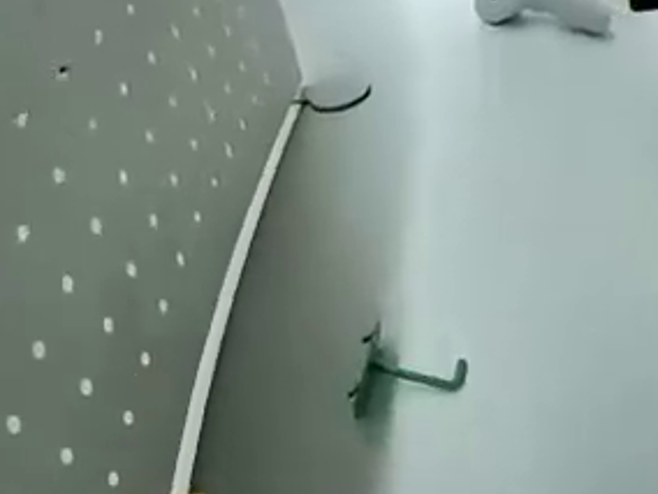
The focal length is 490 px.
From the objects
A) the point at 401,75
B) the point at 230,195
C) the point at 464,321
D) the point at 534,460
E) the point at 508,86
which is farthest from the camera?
the point at 401,75

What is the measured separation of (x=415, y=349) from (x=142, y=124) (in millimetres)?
157

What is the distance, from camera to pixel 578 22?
0.357 metres

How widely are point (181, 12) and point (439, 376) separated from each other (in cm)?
21.4

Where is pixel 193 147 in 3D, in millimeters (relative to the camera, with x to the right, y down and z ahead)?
(-70, -50, 239)

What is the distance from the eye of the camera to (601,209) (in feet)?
0.771

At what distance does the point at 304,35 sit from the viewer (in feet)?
1.572

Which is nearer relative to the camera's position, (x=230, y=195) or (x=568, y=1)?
(x=230, y=195)

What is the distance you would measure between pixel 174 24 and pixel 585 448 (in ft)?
0.867

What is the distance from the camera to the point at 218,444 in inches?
8.36

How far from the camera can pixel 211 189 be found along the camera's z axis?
255 millimetres

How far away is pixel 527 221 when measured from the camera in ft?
0.800

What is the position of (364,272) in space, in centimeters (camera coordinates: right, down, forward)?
(1.8, 1.3, 25.3)

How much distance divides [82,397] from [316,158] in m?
0.222

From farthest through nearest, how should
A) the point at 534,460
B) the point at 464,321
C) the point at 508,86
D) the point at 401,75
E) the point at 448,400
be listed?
1. the point at 401,75
2. the point at 508,86
3. the point at 464,321
4. the point at 448,400
5. the point at 534,460

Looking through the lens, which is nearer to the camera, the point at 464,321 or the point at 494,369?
the point at 494,369

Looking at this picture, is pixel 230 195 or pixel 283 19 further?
pixel 283 19

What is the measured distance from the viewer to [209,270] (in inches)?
9.84

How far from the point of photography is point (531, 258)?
8.98 inches

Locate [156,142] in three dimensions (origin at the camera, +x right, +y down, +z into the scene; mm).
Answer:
(-79, -46, 209)

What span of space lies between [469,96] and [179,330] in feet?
0.824

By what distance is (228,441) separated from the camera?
0.212 m

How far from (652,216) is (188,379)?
25.2 cm
